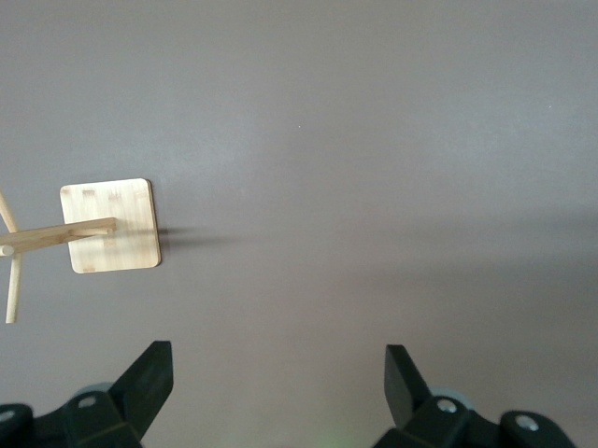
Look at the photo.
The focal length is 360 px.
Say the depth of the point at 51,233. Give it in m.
approximately 0.473 metres
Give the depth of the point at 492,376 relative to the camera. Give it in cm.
approximately 67.6 centimetres
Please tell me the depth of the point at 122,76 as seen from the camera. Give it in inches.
approximately 24.4 inches
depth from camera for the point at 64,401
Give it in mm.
approximately 693 millimetres
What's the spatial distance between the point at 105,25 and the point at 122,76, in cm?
approximately 8.7 centimetres
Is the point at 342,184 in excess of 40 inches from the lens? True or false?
false
